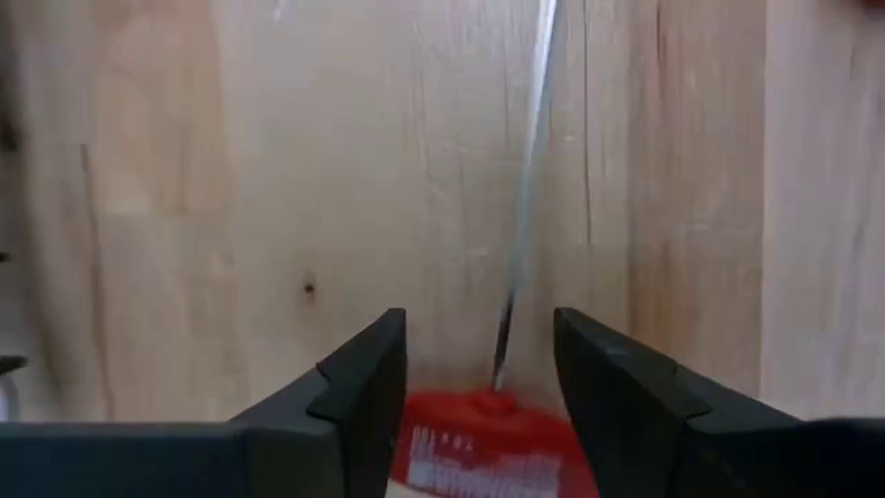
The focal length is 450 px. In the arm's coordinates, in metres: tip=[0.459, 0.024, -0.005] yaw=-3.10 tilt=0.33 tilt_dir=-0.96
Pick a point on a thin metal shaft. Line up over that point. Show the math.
Thin metal shaft: pixel (526, 208)
Going straight down, the gripper lands at: (486, 331)
Gap right in the picture ≈ 0.008 m
Gap up in the picture ≈ 0.030 m
Picture right, in the arm's axes = (cos(yaw), sin(yaw)) = (cos(-3.10), sin(-3.10)) = (-0.999, -0.042)
Picture up, in the arm's axes = (-sin(yaw), cos(yaw)) = (0.042, -0.999)
Move = gap right · picture right + gap up · picture up = 0.008 · (-0.999, -0.042) + 0.030 · (0.042, -0.999) = (-0.007, -0.030) m
New position = tip + move = (0.459, 0.024) + (-0.007, -0.030) = (0.452, -0.006) m
Distance to move = √((-0.007)² + (-0.030)²) = 0.031 m
Lined up before the move (within 0.02 m)? 0.031 ≥ 0.02, so no
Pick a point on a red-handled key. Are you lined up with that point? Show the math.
Red-handled key: pixel (483, 436)
Going straight down, the gripper lands at: (486, 331)
Gap right in the picture ≈ -0.001 m
Gap up in the picture ≈ -0.024 m
Picture right, in the arm's axes = (cos(yaw), sin(yaw)) = (cos(-3.10), sin(-3.10)) = (-0.999, -0.042)
Picture up, in the arm's axes = (-sin(yaw), cos(yaw)) = (0.042, -0.999)
Move = gap right · picture right + gap up · picture up = -0.001 · (-0.999, -0.042) + (-0.024) · (0.042, -0.999) = (0.000, 0.024) m
New position = tip + move = (0.459, 0.024) + (0.000, 0.024) = (0.459, 0.048) m
Distance to move = √(0.000² + 0.024²) = 0.024 m
Lined up (within 0.02 m)? 0.024 ≥ 0.02, so no
